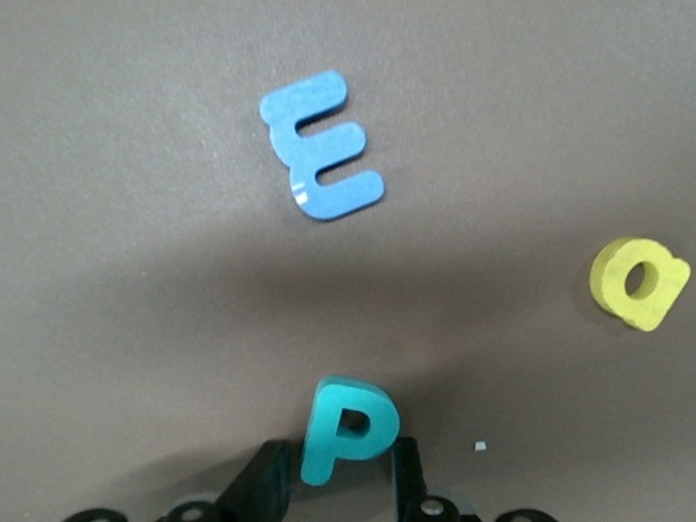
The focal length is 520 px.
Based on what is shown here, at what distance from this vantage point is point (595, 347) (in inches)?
6.21

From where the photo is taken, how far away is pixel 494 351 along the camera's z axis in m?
0.155

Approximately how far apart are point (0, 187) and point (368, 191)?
9.9 centimetres

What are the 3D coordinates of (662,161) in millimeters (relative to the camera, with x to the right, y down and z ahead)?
(96, -30, 153)

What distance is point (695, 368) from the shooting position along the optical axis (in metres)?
0.161

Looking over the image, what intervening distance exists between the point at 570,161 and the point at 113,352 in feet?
0.473

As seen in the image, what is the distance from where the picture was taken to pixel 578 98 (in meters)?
0.149

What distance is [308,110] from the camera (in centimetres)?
13.8

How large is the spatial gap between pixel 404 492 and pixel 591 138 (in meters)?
0.114

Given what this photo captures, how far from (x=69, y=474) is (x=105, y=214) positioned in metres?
0.077

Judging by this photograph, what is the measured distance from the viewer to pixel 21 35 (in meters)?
0.138

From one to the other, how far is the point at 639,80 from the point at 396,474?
0.440ft

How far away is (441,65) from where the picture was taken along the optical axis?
14.6 cm

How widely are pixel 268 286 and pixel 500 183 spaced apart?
0.242ft

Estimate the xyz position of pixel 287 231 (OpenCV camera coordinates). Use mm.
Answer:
(-17, -8, 148)

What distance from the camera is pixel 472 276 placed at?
0.153 meters

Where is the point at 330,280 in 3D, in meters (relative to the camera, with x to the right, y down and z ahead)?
(-0.005, 0.006, 0.150)

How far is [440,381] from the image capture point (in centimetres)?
15.5
